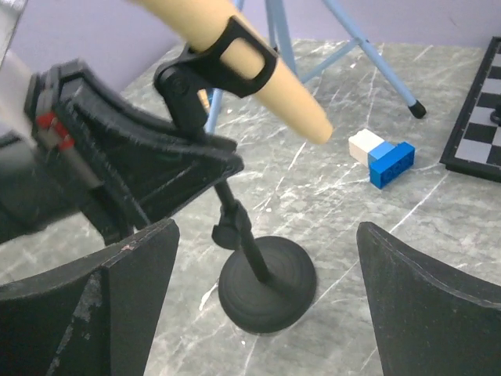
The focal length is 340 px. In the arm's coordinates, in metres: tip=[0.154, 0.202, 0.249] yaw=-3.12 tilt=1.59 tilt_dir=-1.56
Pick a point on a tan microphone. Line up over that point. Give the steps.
Tan microphone: at (197, 17)
Going straight down, the gripper lands at: (333, 368)
Error right in the image ≈ -0.024 m
Error up in the image ≈ 0.101 m
Image right, in the arm's axes = (cos(yaw), sin(yaw)) = (cos(-3.12), sin(-3.12)) = (-1.000, -0.022)
Image up, in the arm's axes = (-sin(yaw), cos(yaw)) = (0.022, -1.000)
Move = error right · image right + error up · image up = -0.024 · (-1.000, -0.022) + 0.101 · (0.022, -1.000) = (0.026, -0.100) m
Goal = tip + move = (0.154, 0.202) + (0.026, -0.100) = (0.180, 0.102) m
Distance to move = √(0.026² + (-0.100)²) = 0.103 m
Lined up before the move (within 0.02 m)? 0.103 ≥ 0.02, so no
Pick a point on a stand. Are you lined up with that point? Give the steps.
Stand: at (278, 25)
Going straight down, the gripper lands at: (333, 368)
Error right in the image ≈ -0.017 m
Error up in the image ≈ 0.421 m
Image right, in the arm's axes = (cos(yaw), sin(yaw)) = (cos(-3.12), sin(-3.12)) = (-1.000, -0.022)
Image up, in the arm's axes = (-sin(yaw), cos(yaw)) = (0.022, -1.000)
Move = error right · image right + error up · image up = -0.017 · (-1.000, -0.022) + 0.421 · (0.022, -1.000) = (0.026, -0.421) m
Goal = tip + move = (0.154, 0.202) + (0.026, -0.421) = (0.180, -0.219) m
Distance to move = √(0.026² + (-0.421)²) = 0.422 m
Lined up (within 0.02 m)? 0.422 ≥ 0.02, so no
